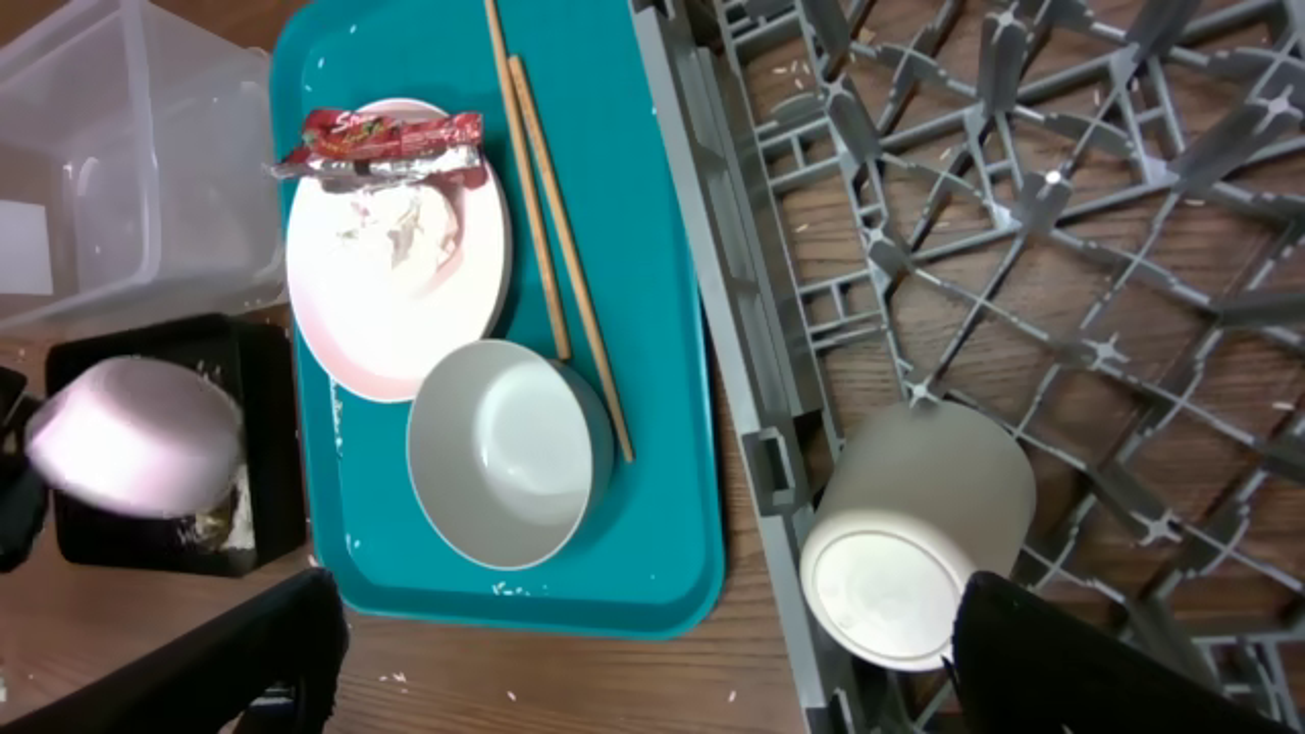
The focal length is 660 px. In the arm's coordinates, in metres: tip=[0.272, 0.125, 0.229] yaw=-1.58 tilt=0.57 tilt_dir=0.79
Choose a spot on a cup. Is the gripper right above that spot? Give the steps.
Cup: pixel (918, 535)
Spot straight below the gripper: (851, 429)
Gap right in the image: about 0.031 m
Gap up in the image: about -0.019 m
Image right, in the arm's axes = (cos(yaw), sin(yaw)) = (cos(-1.58), sin(-1.58)) = (-0.009, -1.000)
Image up, in the arm's axes = (-sin(yaw), cos(yaw)) = (1.000, -0.009)
Move = gap right * image right + gap up * image up = 0.031 * (-0.009, -1.000) + (-0.019) * (1.000, -0.009) = (-0.019, -0.031) m
Target = tip + move = (0.272, 0.125) + (-0.019, -0.031) = (0.253, 0.094) m
Length of the move = sqrt((-0.019)^2 + (-0.031)^2) = 0.036 m
Lined up (within 0.02 m)? 0.036 >= 0.02, so no
